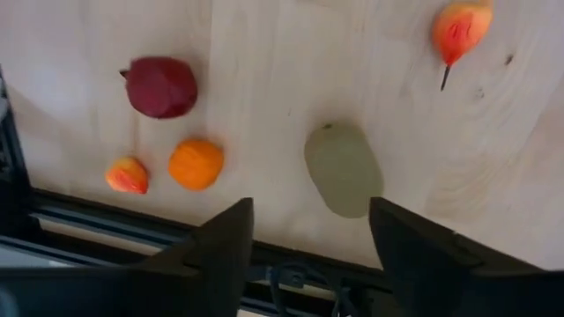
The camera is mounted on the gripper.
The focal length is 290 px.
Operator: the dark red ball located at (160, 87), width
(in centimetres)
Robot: 4.7 cm
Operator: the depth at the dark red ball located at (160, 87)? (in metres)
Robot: 0.192 m
